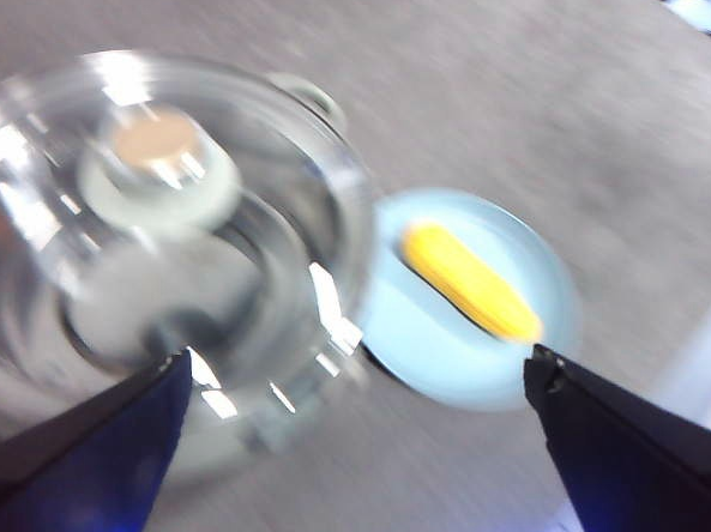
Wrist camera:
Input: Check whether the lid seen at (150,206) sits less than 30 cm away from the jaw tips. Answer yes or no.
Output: Yes.
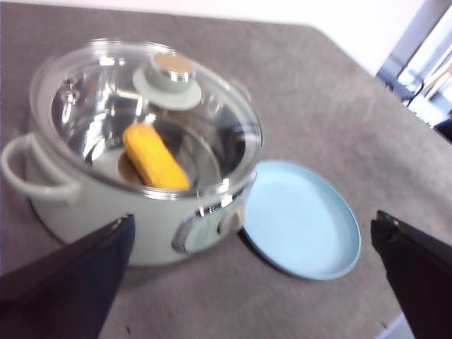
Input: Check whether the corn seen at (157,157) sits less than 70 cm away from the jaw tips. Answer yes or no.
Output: Yes.
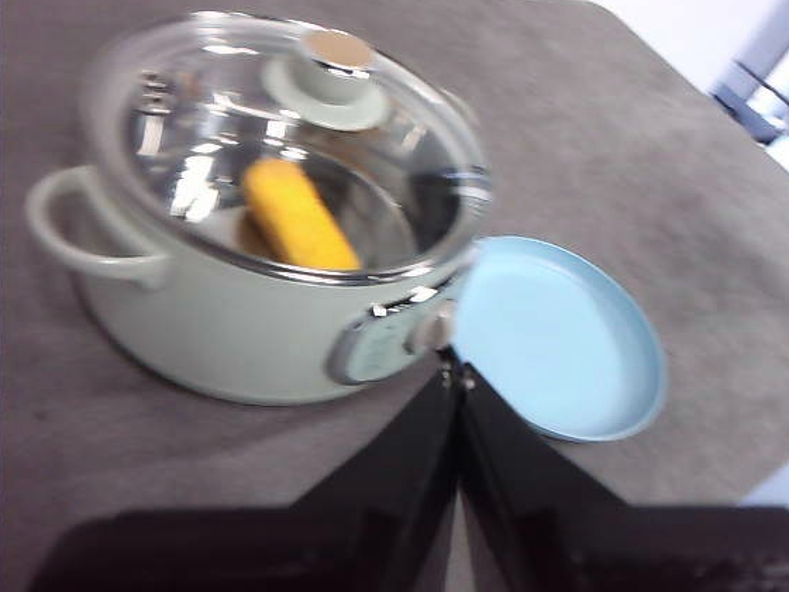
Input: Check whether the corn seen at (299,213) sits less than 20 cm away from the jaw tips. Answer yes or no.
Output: No.
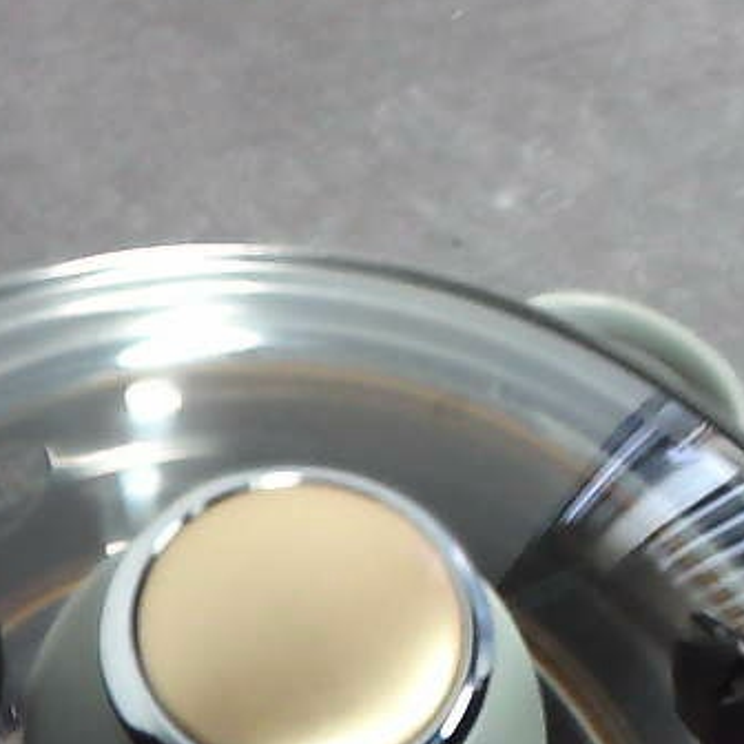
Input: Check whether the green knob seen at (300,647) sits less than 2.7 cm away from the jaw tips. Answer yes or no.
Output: Yes.
